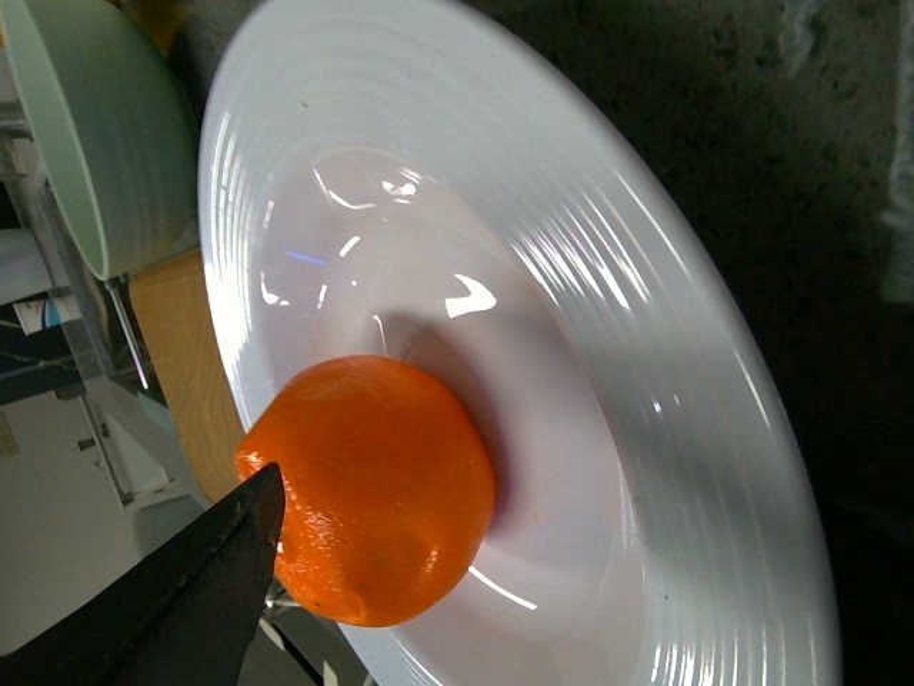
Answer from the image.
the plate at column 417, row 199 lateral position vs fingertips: 0.02 meters left.
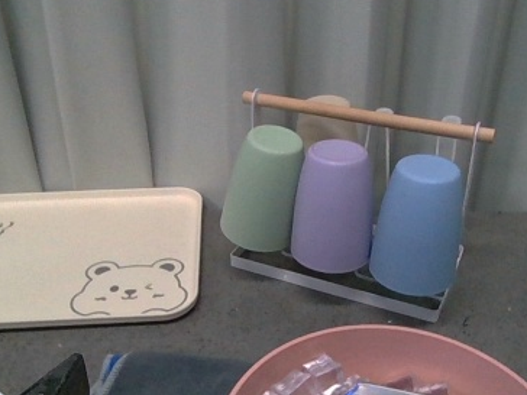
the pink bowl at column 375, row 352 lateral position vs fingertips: 0.07 meters right.
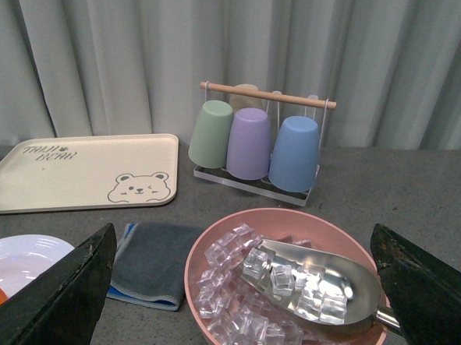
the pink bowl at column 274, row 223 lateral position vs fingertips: 0.07 meters right.
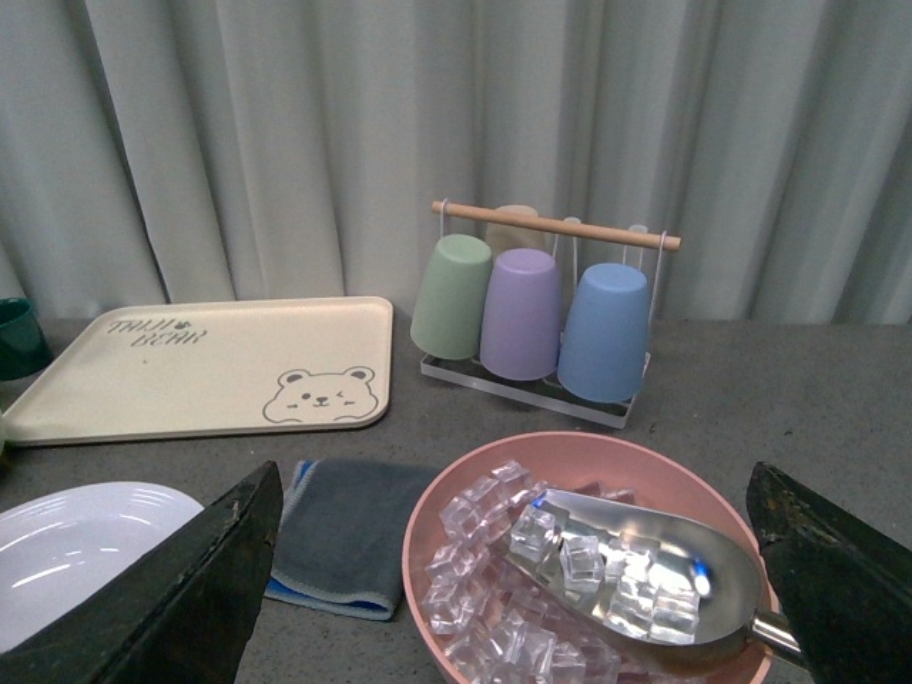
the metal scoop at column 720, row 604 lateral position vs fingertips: 0.13 meters right.
